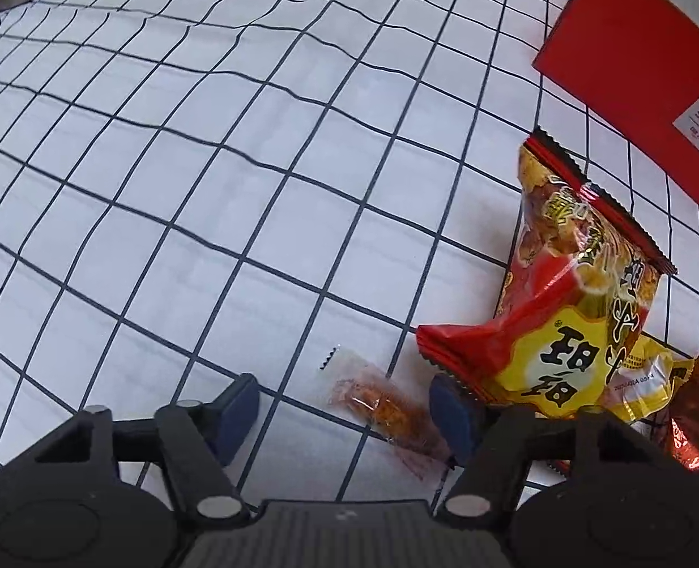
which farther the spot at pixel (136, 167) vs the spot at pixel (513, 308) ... spot at pixel (136, 167)
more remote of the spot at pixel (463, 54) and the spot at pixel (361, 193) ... spot at pixel (463, 54)
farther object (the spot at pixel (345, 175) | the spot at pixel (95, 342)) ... spot at pixel (345, 175)
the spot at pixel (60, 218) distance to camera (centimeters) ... 17.6
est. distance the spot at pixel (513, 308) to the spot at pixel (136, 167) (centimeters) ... 18.3
